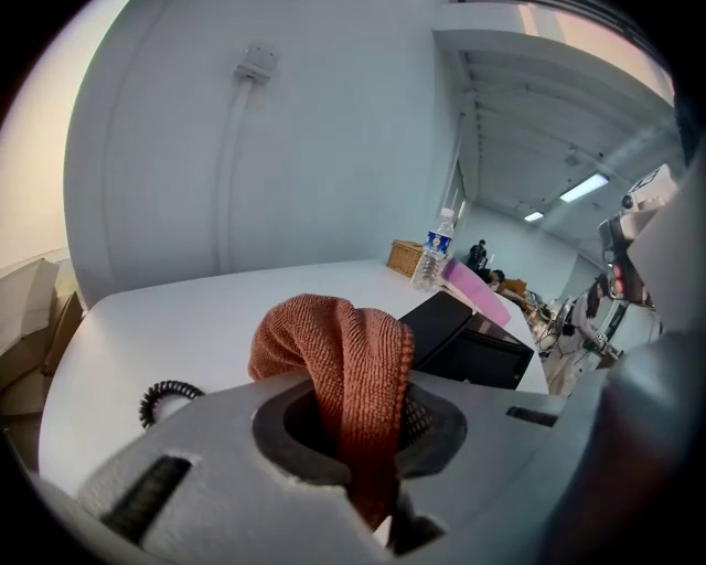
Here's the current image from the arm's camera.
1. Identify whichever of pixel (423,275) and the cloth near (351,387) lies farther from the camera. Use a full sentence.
Comparing how far pixel (423,275) and the cloth near (351,387) are from the camera, the farther is pixel (423,275).
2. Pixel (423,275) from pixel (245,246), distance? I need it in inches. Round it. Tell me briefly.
The distance from pixel (423,275) to pixel (245,246) is 19 in.
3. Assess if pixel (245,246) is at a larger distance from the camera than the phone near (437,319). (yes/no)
yes
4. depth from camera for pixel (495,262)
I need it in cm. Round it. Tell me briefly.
From the lens, pixel (495,262) is about 393 cm away.
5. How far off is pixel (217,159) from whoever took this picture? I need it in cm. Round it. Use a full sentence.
Relative to the camera, pixel (217,159) sits at a depth of 25 cm.
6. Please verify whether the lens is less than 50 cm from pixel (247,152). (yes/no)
yes
